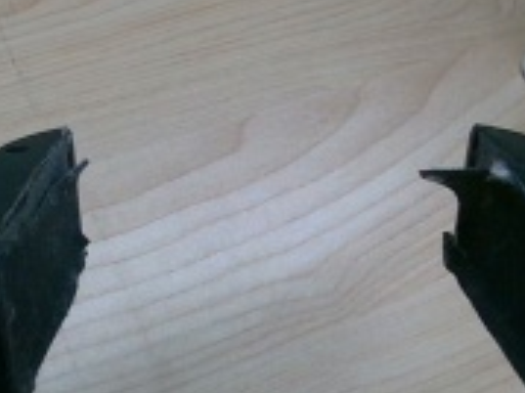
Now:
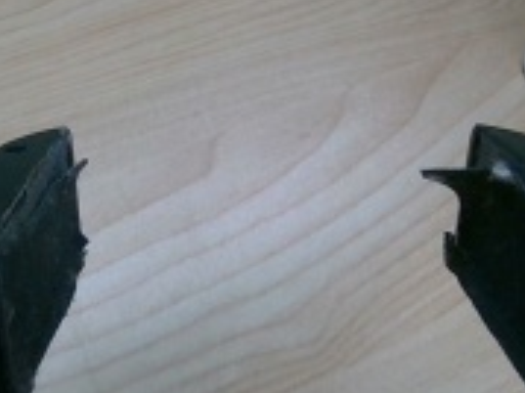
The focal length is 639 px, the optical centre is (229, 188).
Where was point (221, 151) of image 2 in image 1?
[249, 131]
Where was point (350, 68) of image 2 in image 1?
[365, 65]
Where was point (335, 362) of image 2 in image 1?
[349, 311]
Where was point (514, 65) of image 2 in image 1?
[514, 67]
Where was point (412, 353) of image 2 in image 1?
[417, 306]
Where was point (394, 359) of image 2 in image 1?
[401, 311]
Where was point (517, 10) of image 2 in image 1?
[518, 19]
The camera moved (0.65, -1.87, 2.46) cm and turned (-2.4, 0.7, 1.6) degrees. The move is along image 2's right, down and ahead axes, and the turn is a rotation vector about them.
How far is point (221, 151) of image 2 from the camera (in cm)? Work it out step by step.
Same point in image 1: (249, 131)
Lens distortion: small
Corrected for the turn = (249, 131) rotated by (2.4, -0.7, -1.6) degrees = (239, 103)
Disparity in y = 103 − 151 = -48 px
Pixels from centre = 103 − 188 = -85 px
Depth = (focal length × move down − pixels from centre × move ahead) / disparity = (639 × (-1.87) − (-85) × 2.46) / (-48) = (-1194.93 − (-209.1)) / (-48) = -985.83 / (-48) = 20.5 cm
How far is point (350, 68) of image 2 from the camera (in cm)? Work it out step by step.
Same point in image 1: (365, 65)
Lens distortion: small
Corrected for the turn = (365, 65) rotated by (2.4, -0.7, -1.6) degrees = (354, 34)
Disparity in y = 34 − 68 = -34 px
Pixels from centre = 34 − 188 = -154 px
Depth = (focal length × move down − pixels from centre × move ahead) / disparity = (639 × (-1.87) − (-154) × 2.46) / (-34) = (-1194.93 − (-378.84)) / (-34) = -816.09 / (-34) = 24.0 cm
